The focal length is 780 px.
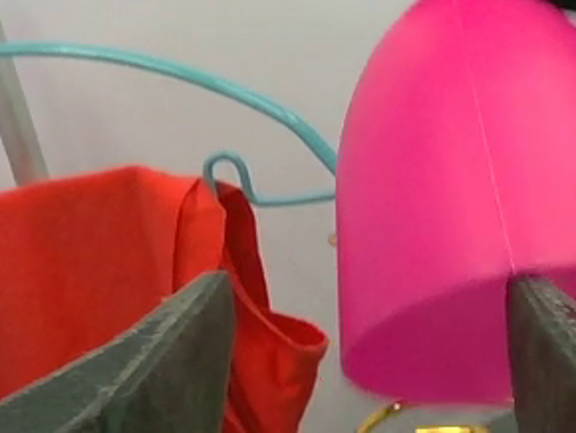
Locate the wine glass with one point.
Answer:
(497, 207)

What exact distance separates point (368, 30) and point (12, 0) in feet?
0.953

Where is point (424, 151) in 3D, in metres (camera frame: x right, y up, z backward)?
(0.029, 0.014, -0.161)

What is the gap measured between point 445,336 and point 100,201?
0.973ft

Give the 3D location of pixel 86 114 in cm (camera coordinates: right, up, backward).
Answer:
(-15.4, 8.0, -61.7)

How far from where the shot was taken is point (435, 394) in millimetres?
168

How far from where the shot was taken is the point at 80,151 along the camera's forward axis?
2.035ft

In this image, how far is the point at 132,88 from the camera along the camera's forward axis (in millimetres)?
625

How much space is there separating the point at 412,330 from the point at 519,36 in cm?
7.5

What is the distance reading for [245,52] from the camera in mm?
651

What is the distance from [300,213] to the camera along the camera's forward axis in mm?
690

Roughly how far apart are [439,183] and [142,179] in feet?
0.909

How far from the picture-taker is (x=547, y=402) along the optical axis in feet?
0.384

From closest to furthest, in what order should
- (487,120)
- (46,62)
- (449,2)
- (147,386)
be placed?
(147,386) < (487,120) < (449,2) < (46,62)

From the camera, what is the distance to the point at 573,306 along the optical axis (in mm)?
117

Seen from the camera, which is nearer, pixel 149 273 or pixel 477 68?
pixel 477 68

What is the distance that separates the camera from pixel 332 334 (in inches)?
28.21

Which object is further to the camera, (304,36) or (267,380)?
(304,36)
